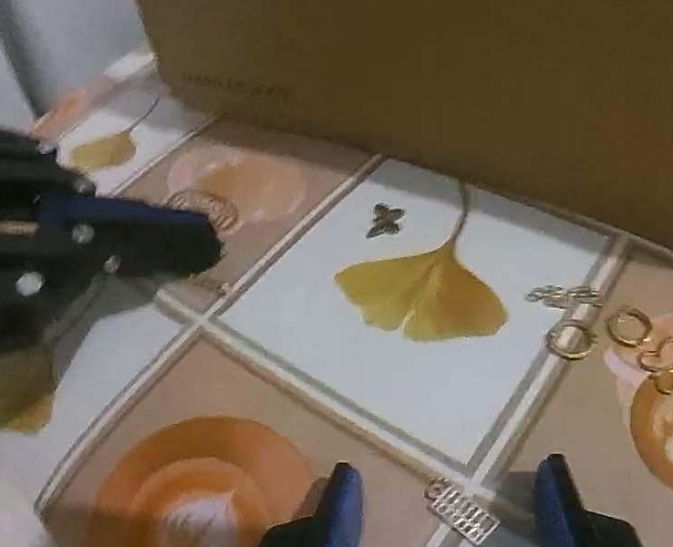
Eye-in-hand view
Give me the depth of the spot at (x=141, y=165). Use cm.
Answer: The depth is 24.9 cm.
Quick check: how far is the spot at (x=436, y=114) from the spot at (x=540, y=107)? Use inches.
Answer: I get 1.5 in.
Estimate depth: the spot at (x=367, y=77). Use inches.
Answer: Roughly 7.4 in.
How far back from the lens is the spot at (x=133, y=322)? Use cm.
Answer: The spot at (x=133, y=322) sits about 17.9 cm away.
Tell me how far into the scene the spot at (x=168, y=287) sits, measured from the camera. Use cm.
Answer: About 18.6 cm.
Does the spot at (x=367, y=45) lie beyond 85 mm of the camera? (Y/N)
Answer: Y
